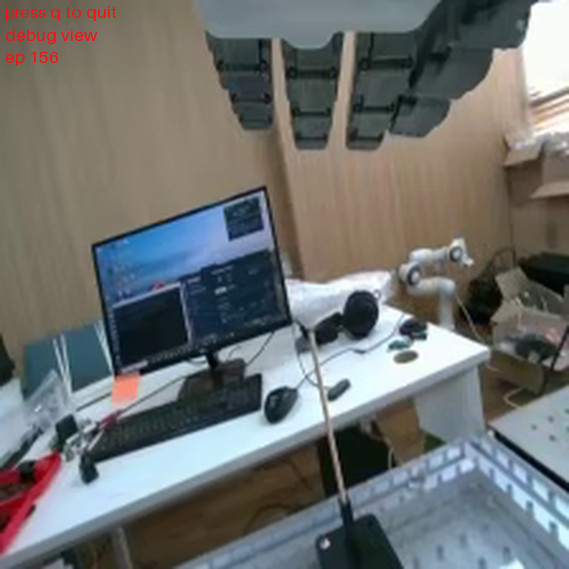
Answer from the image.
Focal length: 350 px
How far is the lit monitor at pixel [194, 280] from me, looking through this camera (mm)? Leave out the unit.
1054
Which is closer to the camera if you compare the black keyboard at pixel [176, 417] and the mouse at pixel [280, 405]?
mouse
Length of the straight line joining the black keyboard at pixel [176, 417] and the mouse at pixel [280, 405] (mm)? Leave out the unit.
302
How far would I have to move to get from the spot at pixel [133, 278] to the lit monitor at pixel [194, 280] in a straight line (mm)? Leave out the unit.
186
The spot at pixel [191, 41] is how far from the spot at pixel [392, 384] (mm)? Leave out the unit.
2628
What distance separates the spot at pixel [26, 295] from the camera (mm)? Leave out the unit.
2568
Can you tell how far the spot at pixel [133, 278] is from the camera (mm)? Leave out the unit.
1052
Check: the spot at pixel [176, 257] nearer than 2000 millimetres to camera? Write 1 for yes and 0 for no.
1
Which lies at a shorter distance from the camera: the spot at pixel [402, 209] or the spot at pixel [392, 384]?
spot at pixel [392, 384]
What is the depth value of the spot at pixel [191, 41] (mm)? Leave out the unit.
2647
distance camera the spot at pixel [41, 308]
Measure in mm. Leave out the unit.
2589
